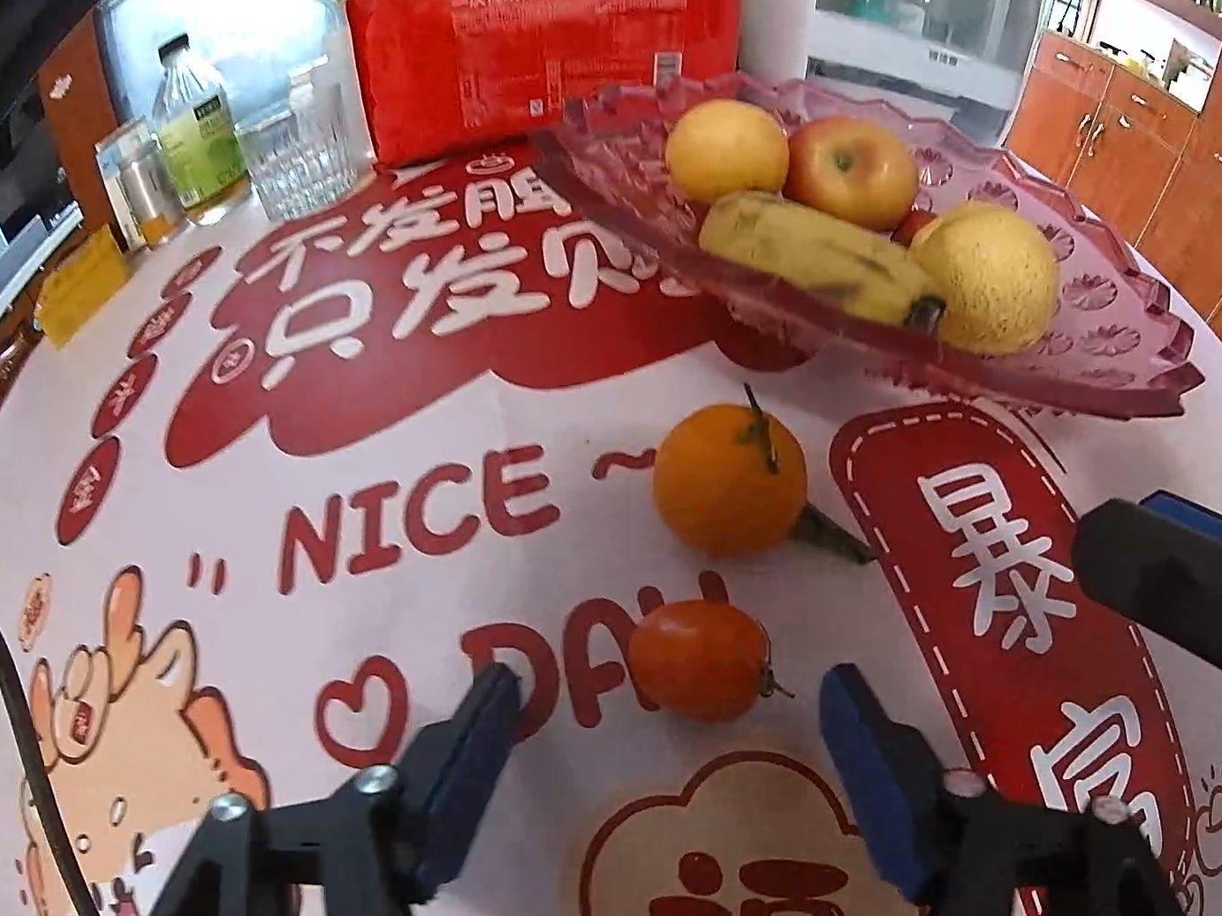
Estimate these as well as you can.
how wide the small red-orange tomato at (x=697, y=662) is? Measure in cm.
3.1
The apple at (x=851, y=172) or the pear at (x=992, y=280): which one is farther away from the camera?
apple
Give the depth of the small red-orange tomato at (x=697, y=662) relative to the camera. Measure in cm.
11.1
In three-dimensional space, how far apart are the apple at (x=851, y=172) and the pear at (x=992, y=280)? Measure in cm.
8.6
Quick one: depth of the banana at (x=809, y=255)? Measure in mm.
116
